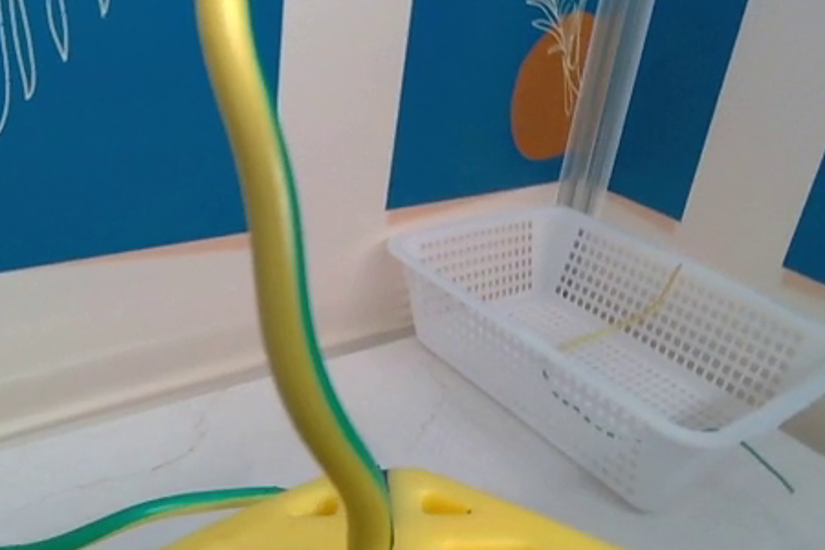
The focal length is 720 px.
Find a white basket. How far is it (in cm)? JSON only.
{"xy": [642, 373], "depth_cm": 69.8}
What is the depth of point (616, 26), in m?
0.75
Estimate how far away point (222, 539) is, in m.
0.07
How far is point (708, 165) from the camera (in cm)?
72.1
